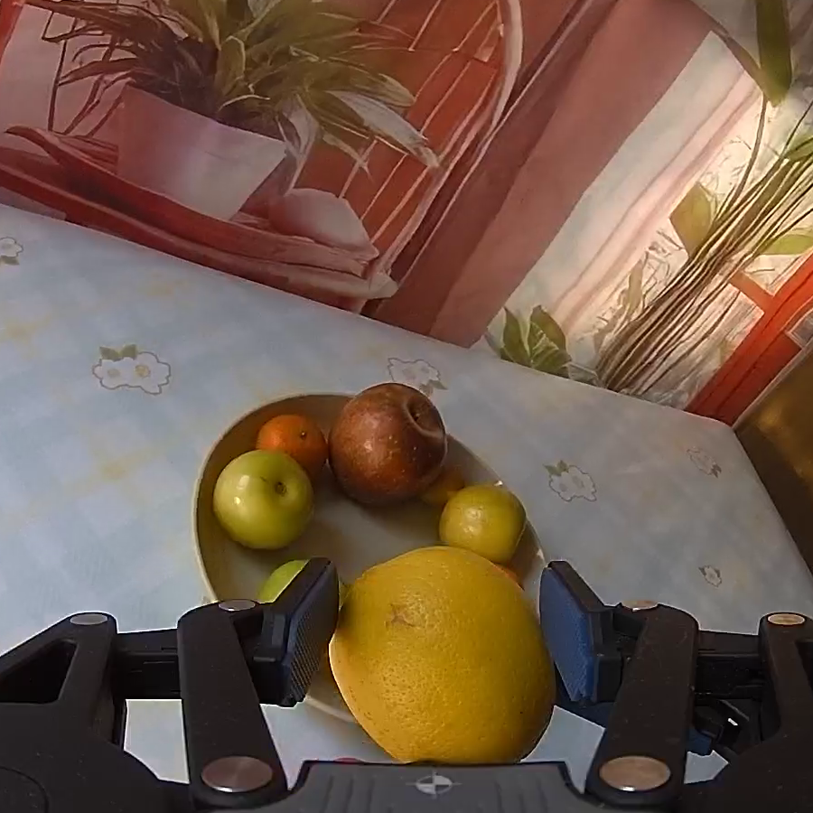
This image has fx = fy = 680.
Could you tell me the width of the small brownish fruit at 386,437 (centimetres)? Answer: 6.2
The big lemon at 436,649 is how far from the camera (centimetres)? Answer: 13.6
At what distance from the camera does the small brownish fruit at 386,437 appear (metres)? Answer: 0.337
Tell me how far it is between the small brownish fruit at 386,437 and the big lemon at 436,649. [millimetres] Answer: 206
